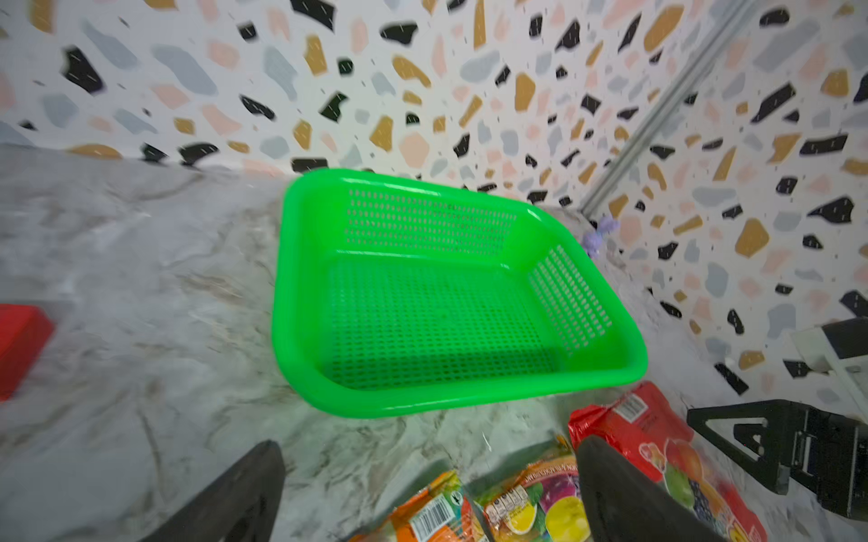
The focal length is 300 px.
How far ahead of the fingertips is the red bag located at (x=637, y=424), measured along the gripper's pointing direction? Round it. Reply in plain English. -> Only counting the approach direction, the red bag located at (x=637, y=424) is forward of the fingertip plane by 16cm.
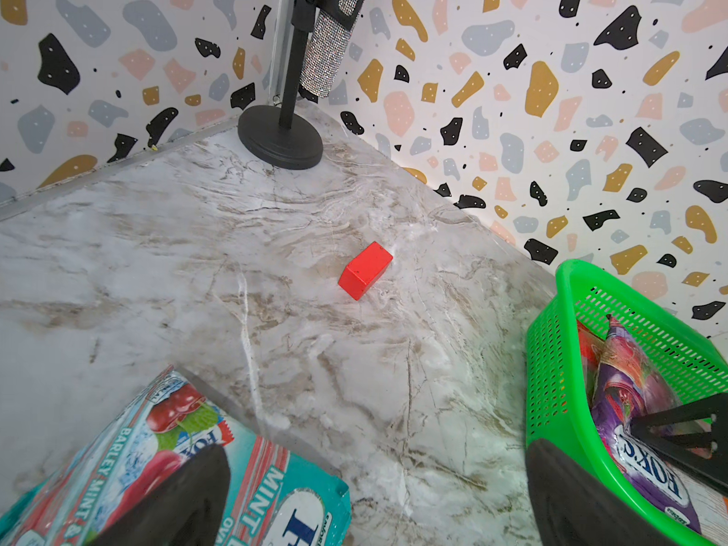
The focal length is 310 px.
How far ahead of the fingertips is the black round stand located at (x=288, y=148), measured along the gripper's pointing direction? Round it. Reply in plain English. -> Only counting the approach direction, the black round stand located at (x=288, y=148) is forward of the fingertip plane by 35cm.
